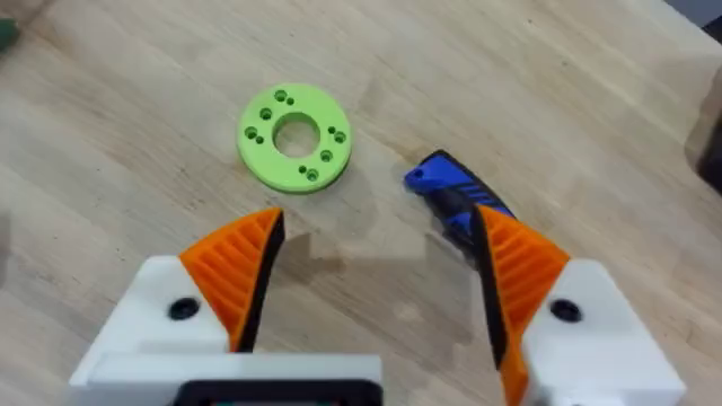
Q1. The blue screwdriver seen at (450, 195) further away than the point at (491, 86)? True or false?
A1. False

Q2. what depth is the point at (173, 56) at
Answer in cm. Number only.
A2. 33.8

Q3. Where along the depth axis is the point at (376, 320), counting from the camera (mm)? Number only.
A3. 330

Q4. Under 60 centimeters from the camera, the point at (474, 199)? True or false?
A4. True

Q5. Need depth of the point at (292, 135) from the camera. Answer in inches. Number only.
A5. 13.4

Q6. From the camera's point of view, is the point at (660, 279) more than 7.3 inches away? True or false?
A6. True

